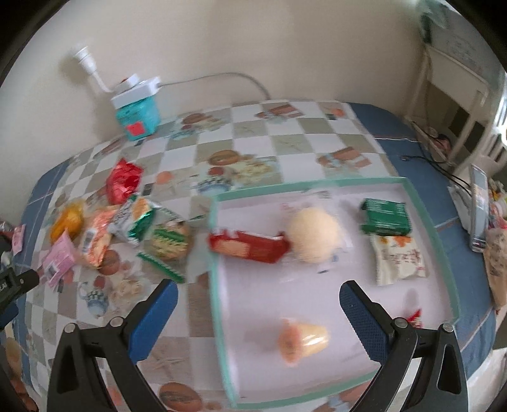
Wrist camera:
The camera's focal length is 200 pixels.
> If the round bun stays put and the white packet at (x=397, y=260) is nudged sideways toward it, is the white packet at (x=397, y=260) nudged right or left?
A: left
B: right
A
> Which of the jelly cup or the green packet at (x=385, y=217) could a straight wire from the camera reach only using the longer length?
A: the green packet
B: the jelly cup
A
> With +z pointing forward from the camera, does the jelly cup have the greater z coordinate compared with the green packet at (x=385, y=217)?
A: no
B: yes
A
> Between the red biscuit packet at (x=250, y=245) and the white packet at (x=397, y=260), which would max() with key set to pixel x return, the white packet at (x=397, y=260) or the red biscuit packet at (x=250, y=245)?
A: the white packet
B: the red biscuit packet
A
